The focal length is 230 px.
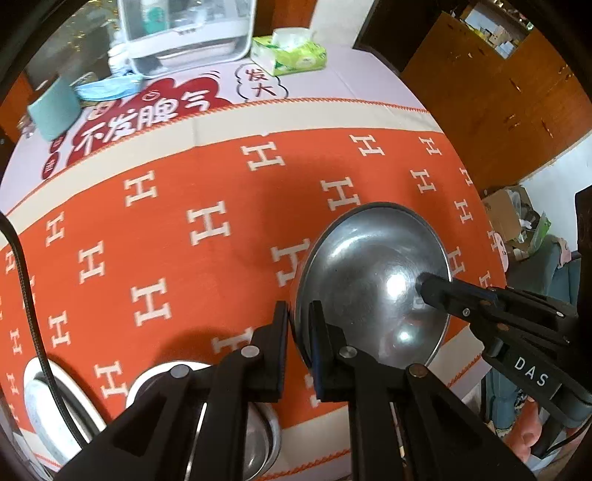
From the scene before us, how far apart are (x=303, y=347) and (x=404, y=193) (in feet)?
1.011

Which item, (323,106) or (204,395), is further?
(323,106)

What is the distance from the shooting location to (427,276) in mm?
135

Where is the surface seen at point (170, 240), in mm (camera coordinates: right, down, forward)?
(-143, -11, 235)

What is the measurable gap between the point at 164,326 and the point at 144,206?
0.489 feet

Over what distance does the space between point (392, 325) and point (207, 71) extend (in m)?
0.515

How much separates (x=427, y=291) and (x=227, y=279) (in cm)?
19.3

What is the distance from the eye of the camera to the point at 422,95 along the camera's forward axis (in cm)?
138.7

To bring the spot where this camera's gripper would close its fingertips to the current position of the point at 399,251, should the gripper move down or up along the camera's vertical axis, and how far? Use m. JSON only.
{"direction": "up", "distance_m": 0.034}

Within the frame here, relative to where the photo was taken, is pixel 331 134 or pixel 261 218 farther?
pixel 331 134

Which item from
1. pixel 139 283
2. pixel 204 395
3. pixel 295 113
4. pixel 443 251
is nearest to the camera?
pixel 204 395

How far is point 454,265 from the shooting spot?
306mm

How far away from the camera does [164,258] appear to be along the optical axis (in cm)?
22.9

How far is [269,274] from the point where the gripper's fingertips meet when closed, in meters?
0.121

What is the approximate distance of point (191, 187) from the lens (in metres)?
0.257

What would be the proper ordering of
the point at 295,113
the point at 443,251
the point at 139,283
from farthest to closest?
the point at 295,113, the point at 139,283, the point at 443,251

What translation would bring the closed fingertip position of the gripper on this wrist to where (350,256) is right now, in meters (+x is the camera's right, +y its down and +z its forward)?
(0.033, -0.031, 0.000)

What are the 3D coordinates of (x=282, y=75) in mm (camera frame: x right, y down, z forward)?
(-24, -348, 354)

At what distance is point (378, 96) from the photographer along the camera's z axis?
39.1cm

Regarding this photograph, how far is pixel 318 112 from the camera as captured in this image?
334 mm

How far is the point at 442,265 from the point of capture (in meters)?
0.129

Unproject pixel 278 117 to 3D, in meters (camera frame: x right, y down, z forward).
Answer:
(-0.026, -0.209, 0.314)

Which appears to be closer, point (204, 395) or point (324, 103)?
point (204, 395)

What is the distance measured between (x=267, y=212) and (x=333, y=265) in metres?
0.160

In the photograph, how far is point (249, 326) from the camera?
0.229m

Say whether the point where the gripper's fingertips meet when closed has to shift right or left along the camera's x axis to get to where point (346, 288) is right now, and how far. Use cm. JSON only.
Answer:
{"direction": "right", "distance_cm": 3.1}

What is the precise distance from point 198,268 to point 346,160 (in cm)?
25.0
